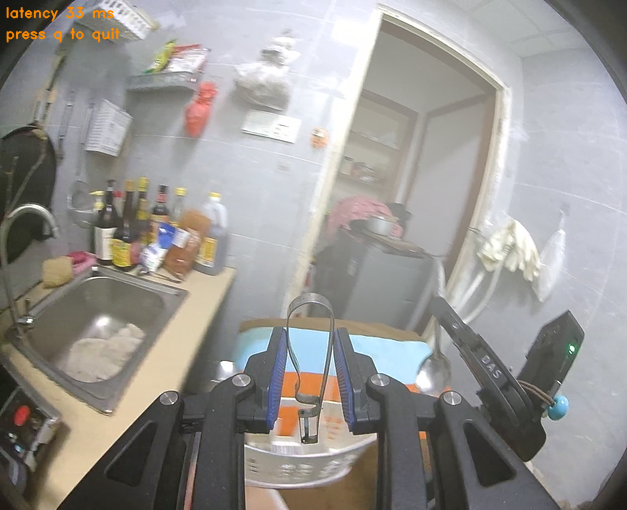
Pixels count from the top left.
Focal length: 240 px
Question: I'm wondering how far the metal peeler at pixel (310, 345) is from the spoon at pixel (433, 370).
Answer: 0.353 m

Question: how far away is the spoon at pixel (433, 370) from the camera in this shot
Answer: 0.194 m

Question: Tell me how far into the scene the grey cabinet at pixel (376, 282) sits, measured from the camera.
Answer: 1.301 m

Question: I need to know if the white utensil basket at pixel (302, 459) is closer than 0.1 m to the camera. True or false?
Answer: false

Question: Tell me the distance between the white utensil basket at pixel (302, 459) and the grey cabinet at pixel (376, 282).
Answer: 1.188 m

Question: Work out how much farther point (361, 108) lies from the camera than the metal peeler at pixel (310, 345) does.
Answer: 1.261 m

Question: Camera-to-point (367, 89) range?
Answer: 1.603 m

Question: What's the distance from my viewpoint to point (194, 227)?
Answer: 0.650 m

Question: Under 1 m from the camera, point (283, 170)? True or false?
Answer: true

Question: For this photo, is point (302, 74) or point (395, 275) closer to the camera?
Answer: point (302, 74)

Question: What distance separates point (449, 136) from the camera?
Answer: 1.321 m

